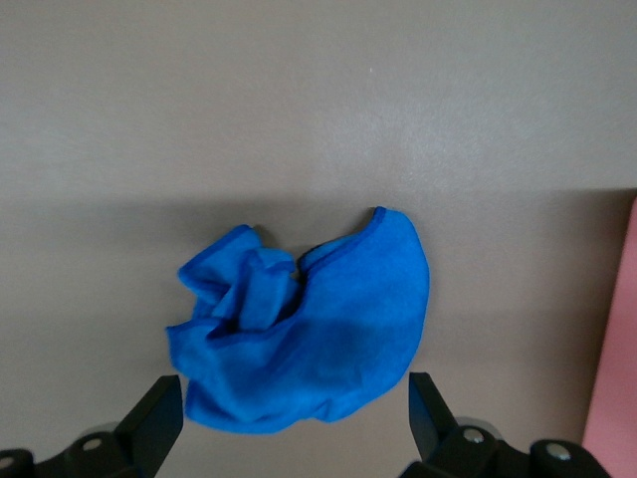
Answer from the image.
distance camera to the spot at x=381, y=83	227 millimetres
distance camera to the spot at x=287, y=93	230 millimetres
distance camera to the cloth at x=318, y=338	226 millimetres
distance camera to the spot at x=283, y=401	217 millimetres
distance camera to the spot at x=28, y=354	263 millimetres
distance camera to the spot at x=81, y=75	232 millimetres
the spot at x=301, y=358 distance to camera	220 millimetres
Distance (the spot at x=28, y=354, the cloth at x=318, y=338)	205 millimetres
